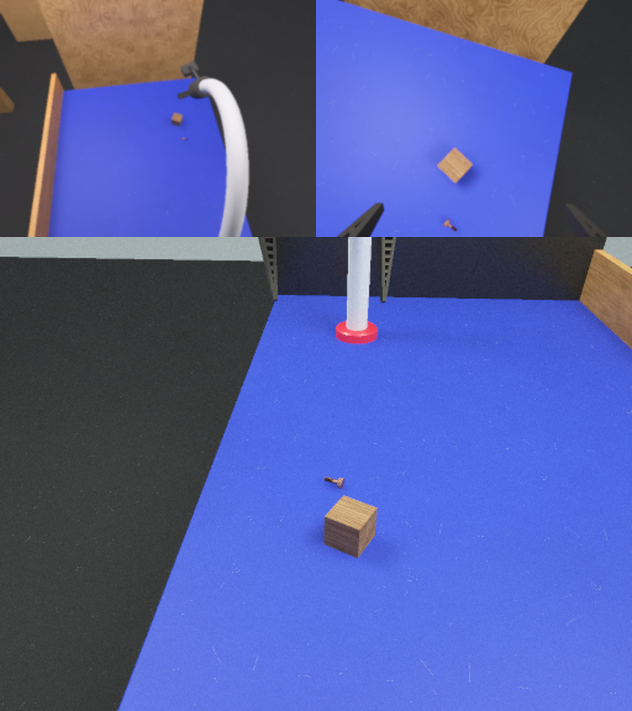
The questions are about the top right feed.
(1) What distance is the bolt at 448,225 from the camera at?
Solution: 32.1 centimetres
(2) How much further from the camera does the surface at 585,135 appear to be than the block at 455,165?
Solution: 95.5 centimetres
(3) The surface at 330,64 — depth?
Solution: 41.9 centimetres
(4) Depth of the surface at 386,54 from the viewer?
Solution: 43.5 centimetres
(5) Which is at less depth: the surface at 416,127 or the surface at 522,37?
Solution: The surface at 416,127
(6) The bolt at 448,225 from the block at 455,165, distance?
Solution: 11.0 centimetres
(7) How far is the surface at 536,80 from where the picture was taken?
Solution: 44.1 centimetres
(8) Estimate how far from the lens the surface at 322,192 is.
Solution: 33.7 centimetres
